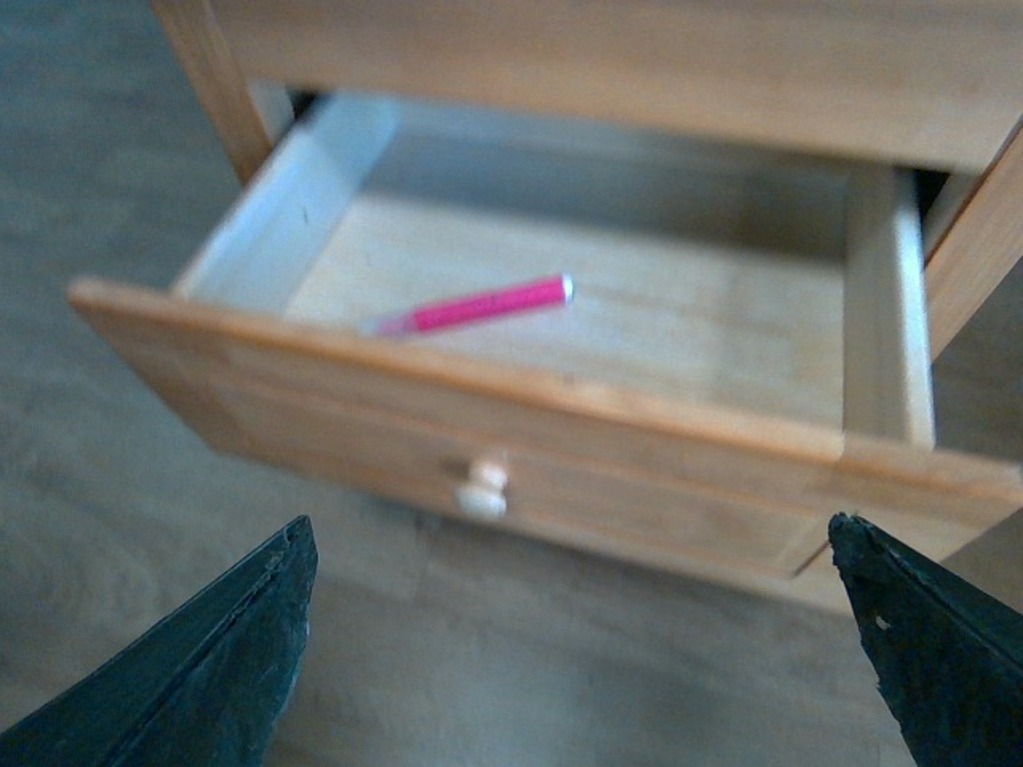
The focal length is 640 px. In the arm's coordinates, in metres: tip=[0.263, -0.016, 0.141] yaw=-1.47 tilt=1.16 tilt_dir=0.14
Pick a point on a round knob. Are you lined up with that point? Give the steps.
Round knob: pixel (480, 488)
Where the gripper would land if lowered vertically: below the image
Error right in the image ≈ -0.036 m
Error up in the image ≈ 0.093 m
Image right, in the arm's axes = (cos(yaw), sin(yaw)) = (cos(-1.47), sin(-1.47)) = (0.101, -0.995)
Image up, in the arm's axes = (-sin(yaw), cos(yaw)) = (0.995, 0.101)
Move = error right × image right + error up × image up = -0.036 × (0.101, -0.995) + 0.093 × (0.995, 0.101) = (0.089, 0.045) m
Goal = tip + move = (0.263, -0.016) + (0.089, 0.045) = (0.352, 0.029) m
Distance to move = √(0.089² + 0.045²) = 0.100 m
Lined up (within 0.02 m)? 0.100 ≥ 0.02, so no
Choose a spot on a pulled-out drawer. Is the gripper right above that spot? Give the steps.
Pulled-out drawer: pixel (480, 400)
Where the gripper would land if lowered vertically: below the image
Error right in the image ≈ -0.028 m
Error up in the image ≈ 0.096 m
Image right, in the arm's axes = (cos(yaw), sin(yaw)) = (cos(-1.47), sin(-1.47)) = (0.101, -0.995)
Image up, in the arm's axes = (-sin(yaw), cos(yaw)) = (0.995, 0.101)
Move = error right × image right + error up × image up = -0.028 × (0.101, -0.995) + 0.096 × (0.995, 0.101) = (0.093, 0.038) m
Goal = tip + move = (0.263, -0.016) + (0.093, 0.038) = (0.356, 0.022) m
Distance to move = √(0.093² + 0.038²) = 0.100 m
Lined up (within 0.02 m)? 0.100 ≥ 0.02, so no
